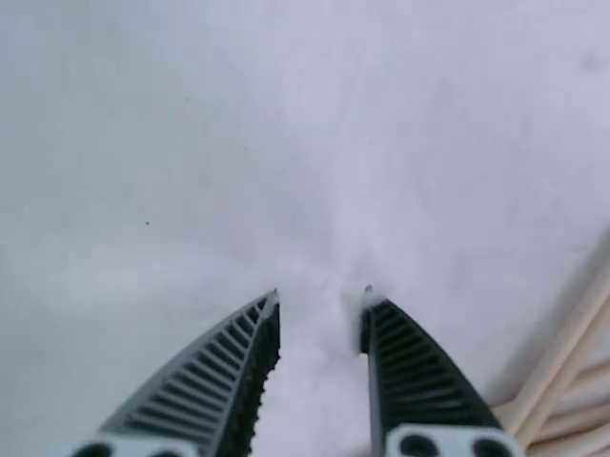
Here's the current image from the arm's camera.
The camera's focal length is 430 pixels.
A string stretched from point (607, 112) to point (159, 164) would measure 145 millimeters.
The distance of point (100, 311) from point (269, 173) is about 72 millimeters.
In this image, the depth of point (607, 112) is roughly 139 millimeters.
